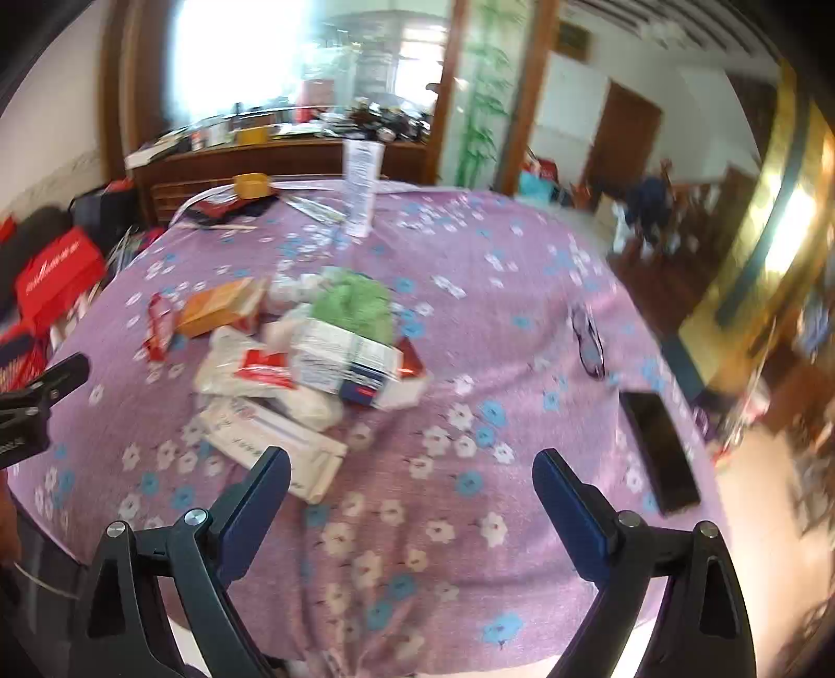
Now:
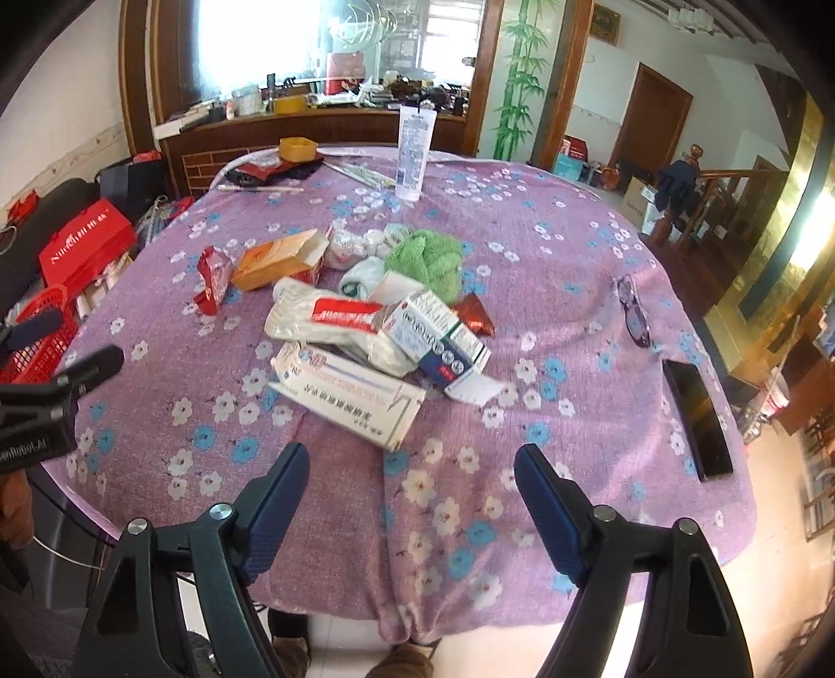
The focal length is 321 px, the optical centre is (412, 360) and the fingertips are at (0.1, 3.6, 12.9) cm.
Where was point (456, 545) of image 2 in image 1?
[376, 597]
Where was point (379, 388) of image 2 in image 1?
[301, 442]
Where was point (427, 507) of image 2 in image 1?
[345, 560]
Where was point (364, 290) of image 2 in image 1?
[292, 340]
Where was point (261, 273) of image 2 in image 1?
[203, 320]
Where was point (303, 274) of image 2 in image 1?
[242, 322]
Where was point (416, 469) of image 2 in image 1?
[335, 522]
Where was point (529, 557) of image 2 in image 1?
[453, 610]
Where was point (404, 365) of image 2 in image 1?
[326, 418]
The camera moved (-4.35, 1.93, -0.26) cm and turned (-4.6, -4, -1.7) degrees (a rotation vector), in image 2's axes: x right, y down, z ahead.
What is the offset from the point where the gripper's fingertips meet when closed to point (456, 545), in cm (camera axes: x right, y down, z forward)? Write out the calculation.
Match in image 1: (376, 597)
Lens distortion: too large to triangulate
Depth ≈ 17.8 cm
Right of the camera ≈ 2.8 cm
Down from the camera ≈ 11.7 cm
Offset = (right, down, depth) − fingertips = (2.8, 11.7, 17.8) − (0.1, 3.6, 12.9) = (2.7, 8.1, 4.9) cm
Is that point where the fingertips would close? no
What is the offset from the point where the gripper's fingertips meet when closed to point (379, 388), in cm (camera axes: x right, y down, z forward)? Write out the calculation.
Match in image 1: (301, 442)
Lens distortion: too large to triangulate
Depth ≈ 23.5 cm
Right of the camera = (x − centre x) × depth / focal length = (379 − 412) × 23.5 / 321 = -2.4 cm
Down from the camera = (y − centre y) × depth / focal length = (388 − 360) × 23.5 / 321 = 2.0 cm
Offset = (right, down, depth) − fingertips = (-2.4, 2.0, 23.5) − (0.1, 3.6, 12.9) = (-2.5, -1.6, 10.6) cm
Is that point where the fingertips would close? no
